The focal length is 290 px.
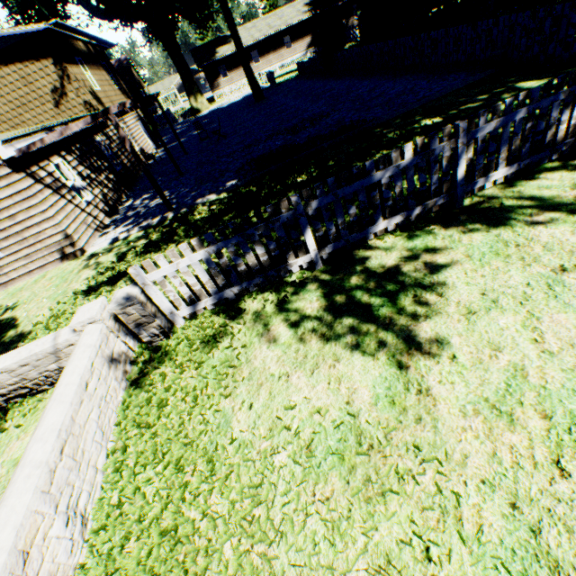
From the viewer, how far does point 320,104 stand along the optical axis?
14.8 metres

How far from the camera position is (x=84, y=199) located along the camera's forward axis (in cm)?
1758

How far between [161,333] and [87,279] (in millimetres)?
4767

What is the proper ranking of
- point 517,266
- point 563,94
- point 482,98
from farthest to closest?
point 482,98, point 563,94, point 517,266

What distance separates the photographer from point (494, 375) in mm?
2695

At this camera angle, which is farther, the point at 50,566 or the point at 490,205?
the point at 490,205

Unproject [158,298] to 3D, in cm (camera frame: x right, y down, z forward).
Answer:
(-198, 16, 441)

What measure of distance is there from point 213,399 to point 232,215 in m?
5.22

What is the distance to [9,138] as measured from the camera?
8109 mm

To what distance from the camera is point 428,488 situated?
2262mm

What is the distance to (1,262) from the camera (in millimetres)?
9188

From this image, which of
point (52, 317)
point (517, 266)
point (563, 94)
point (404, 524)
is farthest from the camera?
point (52, 317)

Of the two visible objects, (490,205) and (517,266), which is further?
(490,205)

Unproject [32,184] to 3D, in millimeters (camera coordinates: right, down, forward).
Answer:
(-7565, -3055, 8539)

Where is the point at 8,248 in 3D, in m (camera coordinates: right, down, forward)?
(-8.74, -1.22, 9.01)

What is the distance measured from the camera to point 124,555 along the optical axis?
8.57 feet

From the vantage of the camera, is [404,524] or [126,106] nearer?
[404,524]

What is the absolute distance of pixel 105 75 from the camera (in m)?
19.2

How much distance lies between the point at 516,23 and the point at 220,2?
2132 cm

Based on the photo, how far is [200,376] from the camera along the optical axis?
392 cm

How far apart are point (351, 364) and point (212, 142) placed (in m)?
17.9

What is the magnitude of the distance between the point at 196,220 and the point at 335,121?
7.11 metres

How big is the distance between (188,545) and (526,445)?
2866mm
